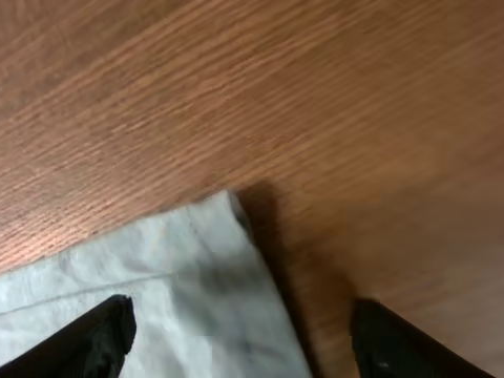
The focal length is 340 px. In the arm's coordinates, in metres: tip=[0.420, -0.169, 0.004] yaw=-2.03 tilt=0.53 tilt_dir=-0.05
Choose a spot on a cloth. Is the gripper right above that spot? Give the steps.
Cloth: at (173, 267)
Spot straight below the gripper: (250, 301)
Offset right in the image ≈ -0.026 m
Offset up in the image ≈ 0.010 m
Image right, in the arm's axes = (cos(yaw), sin(yaw)) = (cos(-2.03), sin(-2.03)) = (-0.443, -0.896)
Image up, in the arm's axes = (-sin(yaw), cos(yaw)) = (0.896, -0.443)
Move = offset right × image right + offset up × image up = -0.026 × (-0.443, -0.896) + 0.010 × (0.896, -0.443) = (0.020, 0.019) m
Target = tip + move = (0.420, -0.169) + (0.020, 0.019) = (0.440, -0.150) m
Distance to move = √(0.020² + 0.019²) = 0.028 m
Lined up (within 0.02 m)? 0.028 ≥ 0.02, so no
